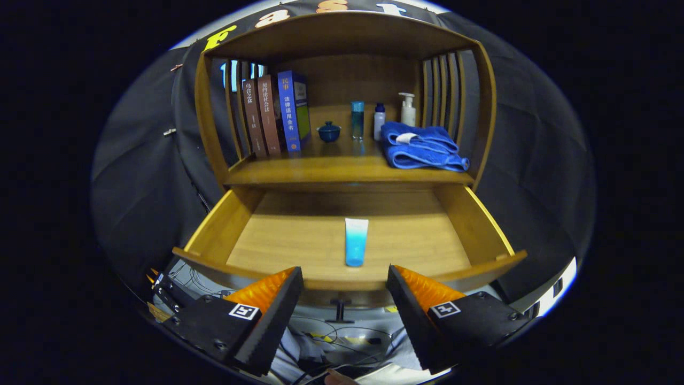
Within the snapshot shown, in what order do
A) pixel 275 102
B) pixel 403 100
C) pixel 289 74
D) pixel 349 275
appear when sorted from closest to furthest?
pixel 349 275 < pixel 289 74 < pixel 275 102 < pixel 403 100

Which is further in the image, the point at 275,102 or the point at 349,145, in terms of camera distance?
the point at 349,145

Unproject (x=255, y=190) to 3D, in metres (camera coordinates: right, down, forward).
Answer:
(-0.230, -0.026, 0.404)

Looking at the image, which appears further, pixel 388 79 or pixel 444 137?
pixel 388 79

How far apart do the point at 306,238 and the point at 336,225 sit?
0.069 meters

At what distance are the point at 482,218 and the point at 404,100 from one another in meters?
0.423

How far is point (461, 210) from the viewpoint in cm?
30.1

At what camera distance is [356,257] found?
0.921 ft

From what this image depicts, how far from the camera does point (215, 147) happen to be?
25.6 cm

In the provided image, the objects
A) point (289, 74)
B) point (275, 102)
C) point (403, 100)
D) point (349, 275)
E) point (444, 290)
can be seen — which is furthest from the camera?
point (403, 100)

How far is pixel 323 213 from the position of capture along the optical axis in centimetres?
38.6

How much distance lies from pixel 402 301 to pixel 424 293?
1.7 cm

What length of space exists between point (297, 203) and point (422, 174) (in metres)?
0.293

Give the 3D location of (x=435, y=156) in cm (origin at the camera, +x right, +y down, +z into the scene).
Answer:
(17.7, -9.8, 30.5)

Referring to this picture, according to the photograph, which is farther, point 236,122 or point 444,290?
point 236,122

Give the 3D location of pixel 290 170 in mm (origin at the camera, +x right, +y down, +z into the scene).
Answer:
(-113, -68, 342)

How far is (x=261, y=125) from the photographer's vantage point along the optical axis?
381 millimetres

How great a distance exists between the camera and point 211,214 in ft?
0.835

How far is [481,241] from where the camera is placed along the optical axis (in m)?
0.232

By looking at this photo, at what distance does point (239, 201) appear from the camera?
34.4 cm

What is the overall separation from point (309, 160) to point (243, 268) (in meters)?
0.300

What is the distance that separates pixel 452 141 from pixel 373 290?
0.367 m

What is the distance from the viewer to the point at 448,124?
34.6 centimetres
